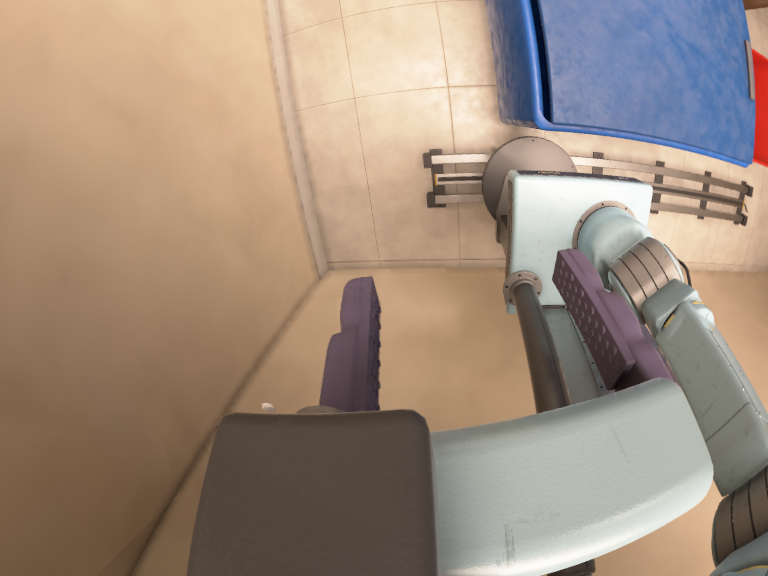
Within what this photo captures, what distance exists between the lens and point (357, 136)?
138.0 centimetres

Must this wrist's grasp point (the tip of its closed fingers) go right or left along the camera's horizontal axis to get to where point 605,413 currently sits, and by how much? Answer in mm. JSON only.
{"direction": "right", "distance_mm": 46}

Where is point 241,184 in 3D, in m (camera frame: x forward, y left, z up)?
(1.053, 0.557, 0.405)

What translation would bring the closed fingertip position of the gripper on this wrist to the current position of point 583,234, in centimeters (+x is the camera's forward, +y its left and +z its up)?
(37.9, -39.1, 10.5)

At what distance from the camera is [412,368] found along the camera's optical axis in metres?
1.056

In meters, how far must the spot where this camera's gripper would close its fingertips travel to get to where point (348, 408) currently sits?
0.055

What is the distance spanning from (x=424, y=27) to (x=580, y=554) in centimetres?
159.2

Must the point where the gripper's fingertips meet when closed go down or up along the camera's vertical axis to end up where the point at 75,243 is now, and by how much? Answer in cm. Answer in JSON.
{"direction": "up", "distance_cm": 10.4}

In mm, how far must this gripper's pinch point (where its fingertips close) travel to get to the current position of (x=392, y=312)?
1255

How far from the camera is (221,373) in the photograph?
0.952 metres

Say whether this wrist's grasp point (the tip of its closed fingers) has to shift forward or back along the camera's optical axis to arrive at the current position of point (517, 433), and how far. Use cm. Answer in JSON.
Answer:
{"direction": "back", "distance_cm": 7.1}

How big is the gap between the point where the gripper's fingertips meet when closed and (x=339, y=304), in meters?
1.386

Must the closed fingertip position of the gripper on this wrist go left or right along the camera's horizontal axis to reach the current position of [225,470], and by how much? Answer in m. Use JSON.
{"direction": "left", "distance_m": 0.019}

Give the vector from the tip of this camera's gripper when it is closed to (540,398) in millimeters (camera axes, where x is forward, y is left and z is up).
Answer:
(241, -217, -150)

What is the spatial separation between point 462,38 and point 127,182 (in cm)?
141.2

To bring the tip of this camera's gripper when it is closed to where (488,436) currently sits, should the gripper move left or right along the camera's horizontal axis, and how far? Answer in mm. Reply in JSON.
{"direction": "right", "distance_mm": 22}

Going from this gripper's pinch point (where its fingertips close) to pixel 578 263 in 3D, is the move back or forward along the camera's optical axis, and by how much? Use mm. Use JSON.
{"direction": "back", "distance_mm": 23}

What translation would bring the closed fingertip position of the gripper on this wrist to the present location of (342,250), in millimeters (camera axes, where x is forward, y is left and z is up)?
(1627, 239, 219)

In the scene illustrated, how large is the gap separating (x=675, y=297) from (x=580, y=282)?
0.362m

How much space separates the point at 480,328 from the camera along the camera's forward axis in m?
1.186
